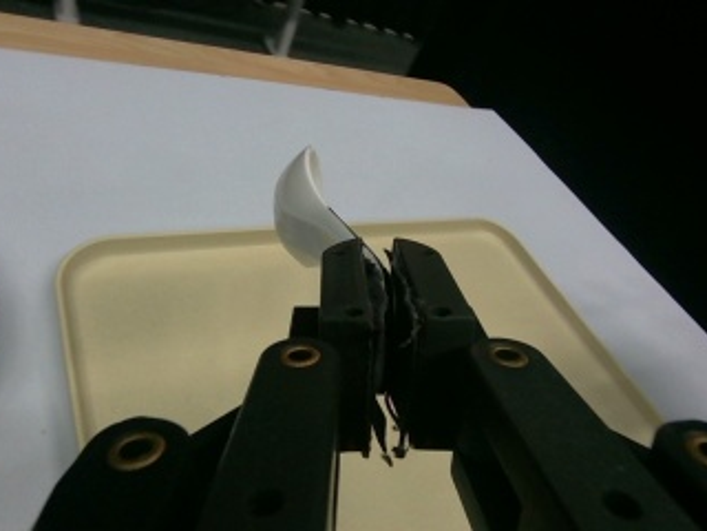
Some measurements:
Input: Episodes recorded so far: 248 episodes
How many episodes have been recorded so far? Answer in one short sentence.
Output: So far, 248 episodes have been recorded.
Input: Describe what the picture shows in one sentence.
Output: A black gripper holds a white spoon above a cream tray on a white surface.
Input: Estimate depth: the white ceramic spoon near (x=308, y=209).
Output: 6.1 inches
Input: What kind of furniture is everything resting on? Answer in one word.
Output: Table
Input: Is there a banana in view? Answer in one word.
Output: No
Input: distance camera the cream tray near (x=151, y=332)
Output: 9.9 inches
